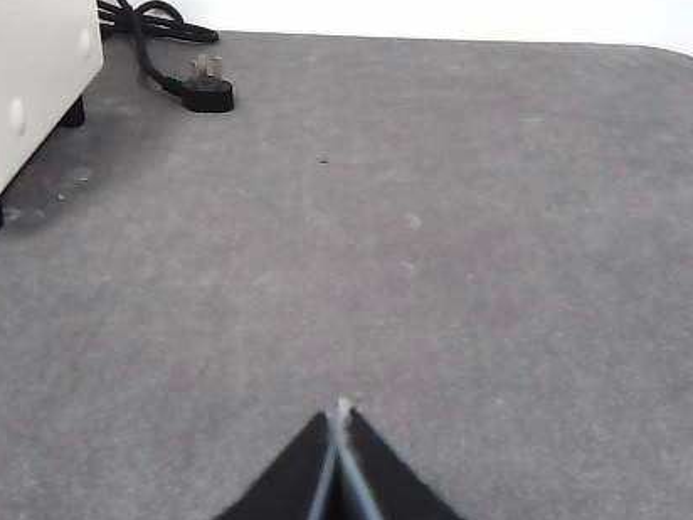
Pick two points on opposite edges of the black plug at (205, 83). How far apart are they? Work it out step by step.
True span ≈ 3.4 cm
Endpoints: (184, 83), (231, 83)
Span in the image = 231 - 184 = 47 px
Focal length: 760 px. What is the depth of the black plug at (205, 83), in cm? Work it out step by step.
Distance = focal length · true span / span in the image = 760 · 3.4 / 47 = 55.0 cm
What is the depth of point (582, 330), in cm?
35.8
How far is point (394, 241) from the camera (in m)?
0.415
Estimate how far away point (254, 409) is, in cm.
30.0
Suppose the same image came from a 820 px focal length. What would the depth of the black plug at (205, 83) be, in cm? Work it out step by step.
Distance = focal length · true span / span in the image = 820 · 3.4 / 47 = 59.3 cm
